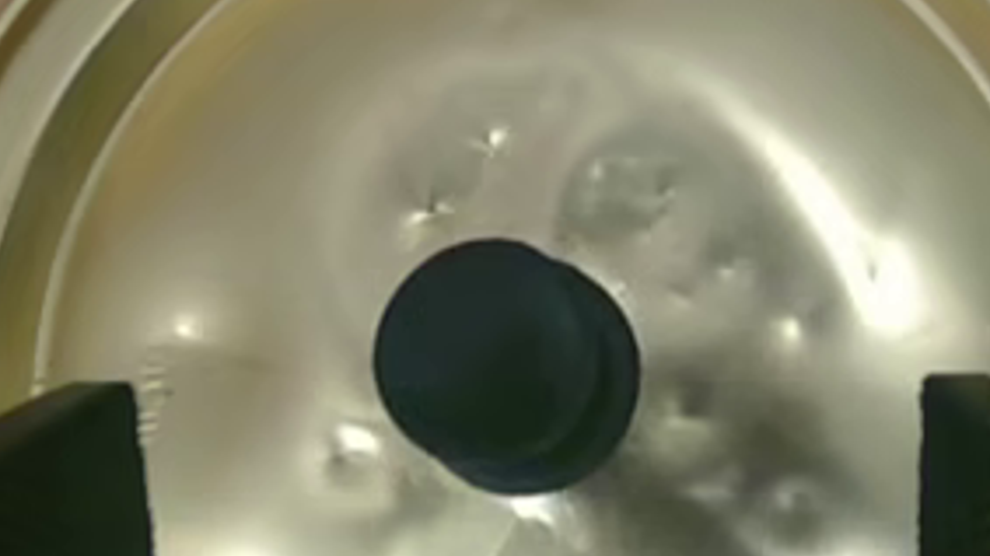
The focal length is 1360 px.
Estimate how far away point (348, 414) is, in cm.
16.4
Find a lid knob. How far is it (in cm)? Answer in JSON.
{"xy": [505, 361], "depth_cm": 14.0}
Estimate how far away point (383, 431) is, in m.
0.162
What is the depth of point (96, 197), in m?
0.181
